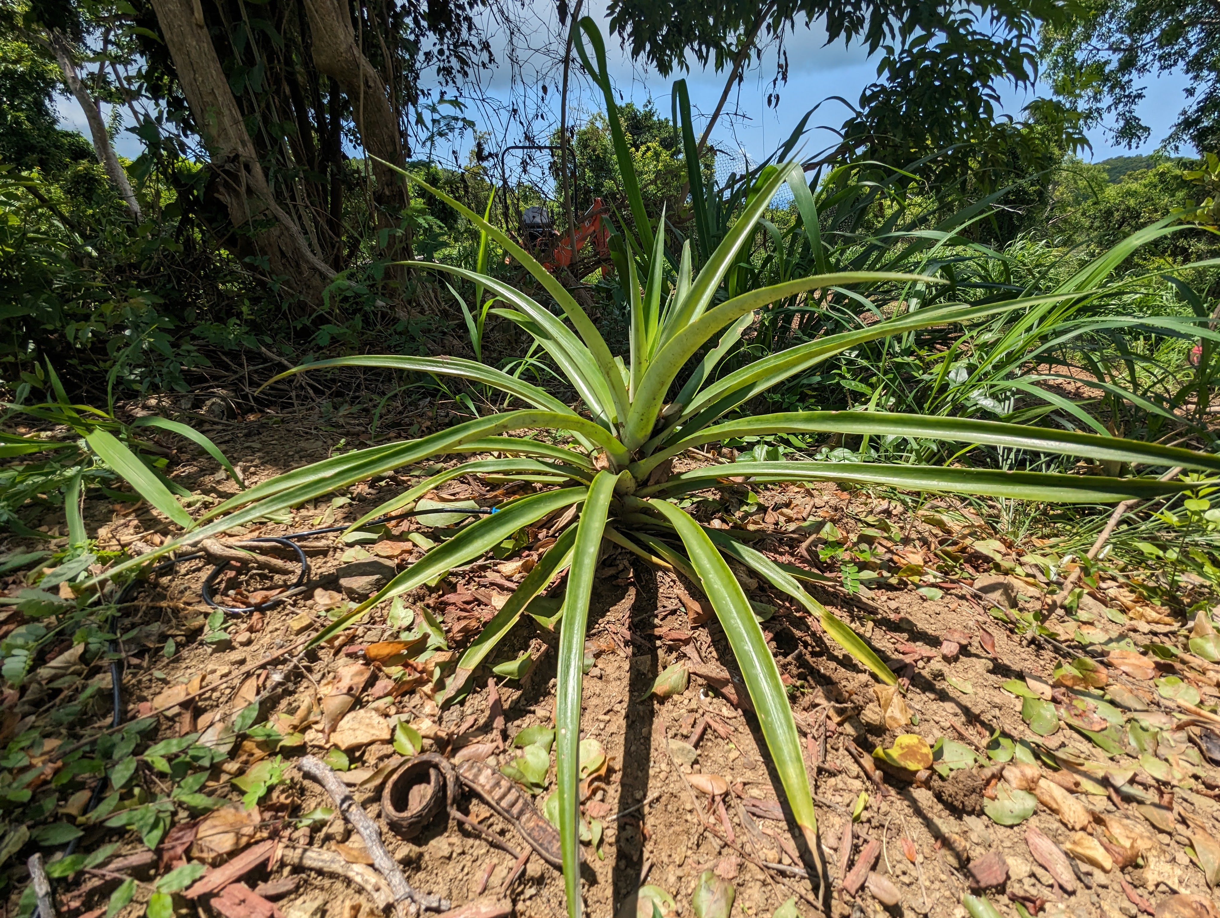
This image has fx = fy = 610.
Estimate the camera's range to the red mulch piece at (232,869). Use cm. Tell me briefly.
From the lens, the red mulch piece at (232,869) is about 41.3 centimeters away.
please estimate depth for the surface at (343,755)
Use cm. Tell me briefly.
The range from the camera to the surface at (343,755) is 48.0 centimeters.
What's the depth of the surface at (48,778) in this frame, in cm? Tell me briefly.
Measured from the camera, the surface at (48,778) is 44.5 centimeters away.
